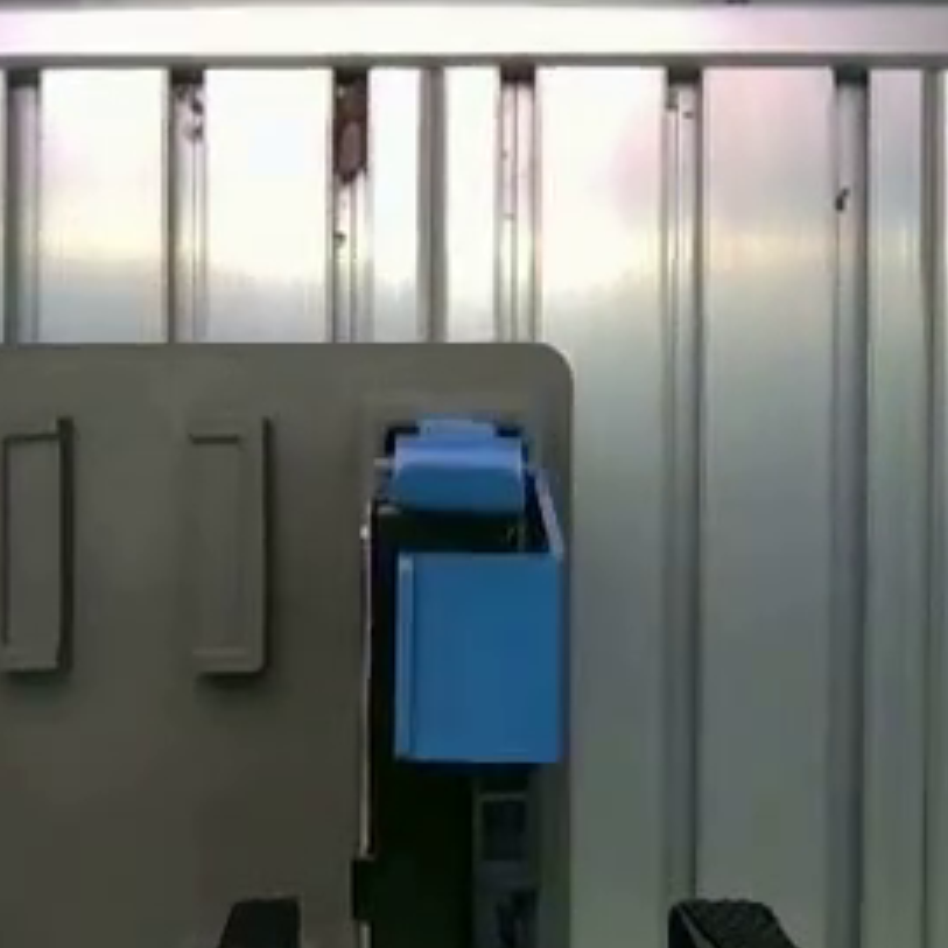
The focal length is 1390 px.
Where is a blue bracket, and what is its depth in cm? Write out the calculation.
Position in the image: (474, 610)
Endpoints: (470, 419), (484, 765)
Size in the image = sqrt((484 - 470)**2 + (765 - 419)**2) = 346 px
Real size ~ 4.4 cm
Distance = focal length * real size / size in the image = 1390 * 4.4 / 346 = 17.7 cm
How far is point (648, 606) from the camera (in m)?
0.333
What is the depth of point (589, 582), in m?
0.333
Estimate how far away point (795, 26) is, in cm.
32.9
